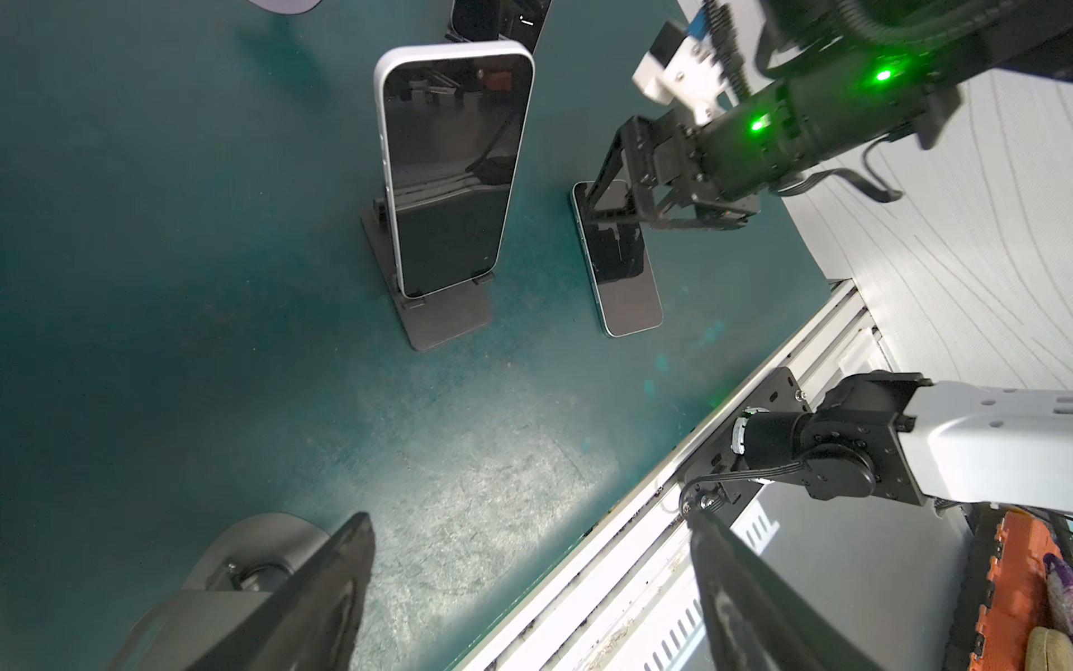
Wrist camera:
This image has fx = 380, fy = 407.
- Measuring sideways from the round stand located at (256,540), which edge of the frame, left or right, could a ruler reach in the shortest distance?
= left
- With the camera turning leftward, would whatever is at the centre of the current view leave the shot later or earlier than the round stand located at (256,540)?
= earlier
